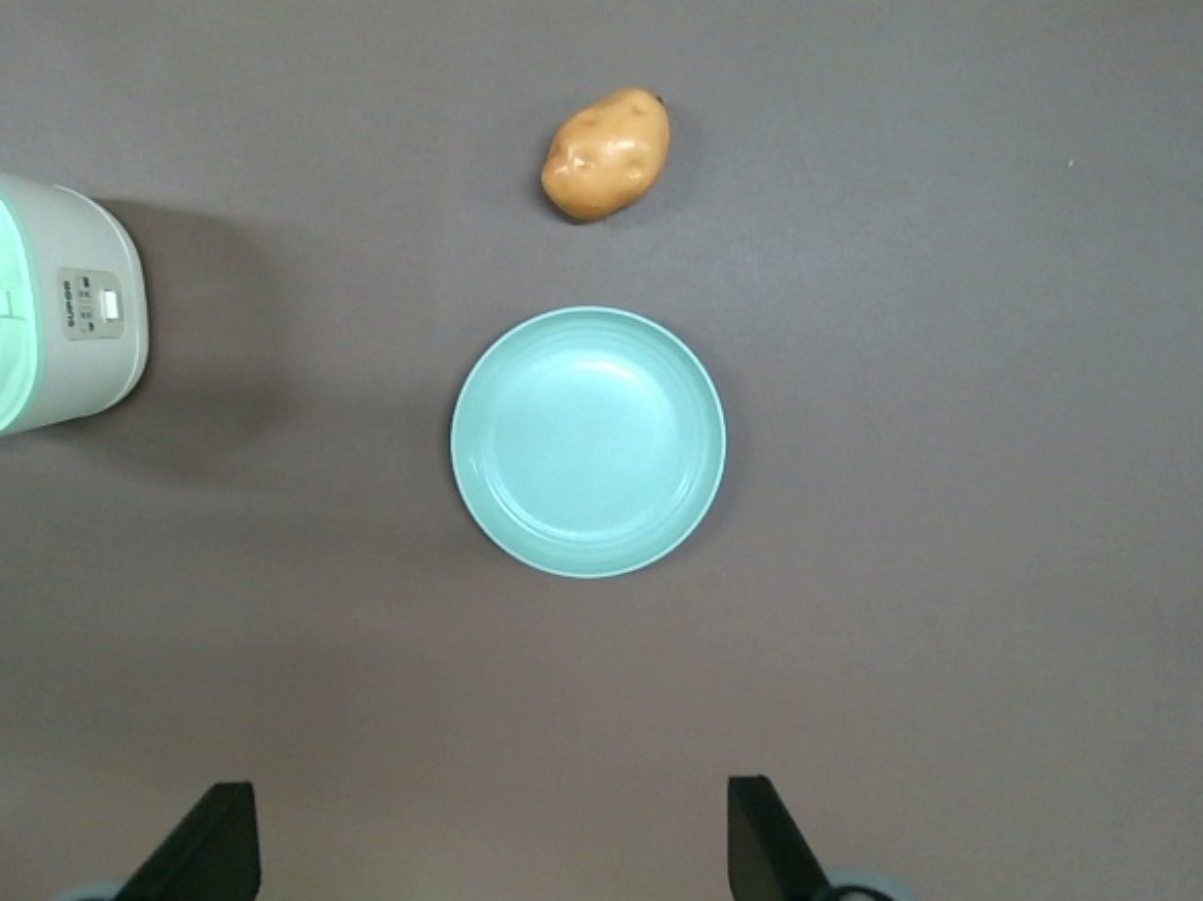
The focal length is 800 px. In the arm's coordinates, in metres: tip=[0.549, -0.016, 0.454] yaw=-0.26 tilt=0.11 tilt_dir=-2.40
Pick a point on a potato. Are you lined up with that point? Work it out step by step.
Potato: at (608, 153)
Spot straight below the gripper: (575, 437)
Gap right in the picture: about 0.026 m
Gap up in the picture: about 0.188 m
Picture right, in the arm's axes = (cos(yaw), sin(yaw)) = (cos(-0.26), sin(-0.26)) = (0.966, -0.257)
Picture up, in the arm's axes = (-sin(yaw), cos(yaw)) = (0.257, 0.966)
Move = gap right * picture right + gap up * picture up = 0.026 * (0.966, -0.257) + 0.188 * (0.257, 0.966) = (0.073, 0.175) m
New position = tip + move = (0.549, -0.016) + (0.073, 0.175) = (0.622, 0.159) m
Distance to move = sqrt(0.073^2 + 0.175^2) = 0.190 m
Lined up (within 0.02 m)? 0.190 >= 0.02, so no
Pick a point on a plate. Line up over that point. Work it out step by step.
Plate: at (590, 422)
Spot straight below the gripper: (575, 437)
Gap right in the picture: about 0.012 m
Gap up in the picture: about 0.010 m
Picture right, in the arm's axes = (cos(yaw), sin(yaw)) = (cos(-0.26), sin(-0.26)) = (0.966, -0.257)
Picture up, in the arm's axes = (-sin(yaw), cos(yaw)) = (0.257, 0.966)
Move = gap right * picture right + gap up * picture up = 0.012 * (0.966, -0.257) + 0.010 * (0.257, 0.966) = (0.014, 0.007) m
New position = tip + move = (0.549, -0.016) + (0.014, 0.007) = (0.563, -0.009) m
Distance to move = sqrt(0.014^2 + 0.007^2) = 0.016 m
Lined up to begin with (within 0.02 m)? 0.016 < 0.02, so yes
